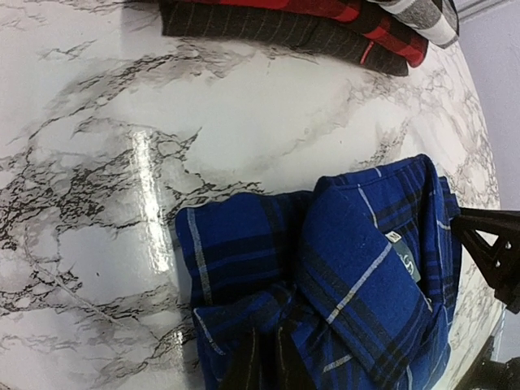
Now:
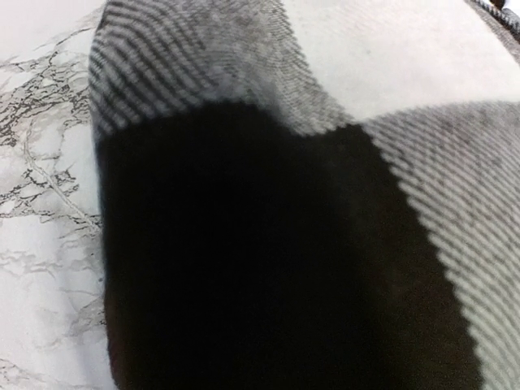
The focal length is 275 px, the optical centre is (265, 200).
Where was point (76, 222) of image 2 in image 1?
[86, 311]
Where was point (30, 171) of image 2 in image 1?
[37, 273]
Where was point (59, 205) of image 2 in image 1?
[69, 299]
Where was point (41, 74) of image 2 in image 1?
[22, 174]
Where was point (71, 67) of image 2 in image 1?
[50, 168]
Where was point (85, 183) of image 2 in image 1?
[87, 280]
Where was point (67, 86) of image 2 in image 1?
[50, 189]
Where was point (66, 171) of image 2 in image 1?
[68, 271]
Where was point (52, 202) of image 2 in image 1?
[62, 297]
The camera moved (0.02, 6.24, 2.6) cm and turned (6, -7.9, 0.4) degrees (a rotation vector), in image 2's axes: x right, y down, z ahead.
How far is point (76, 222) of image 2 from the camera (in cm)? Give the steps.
In image 1: (86, 311)
Lens distortion: too large to triangulate
Depth by eye ~ 9.4 cm
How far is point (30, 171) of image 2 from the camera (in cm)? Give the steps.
In image 1: (37, 273)
Lens distortion: too large to triangulate
Depth by eye ~ 8.9 cm
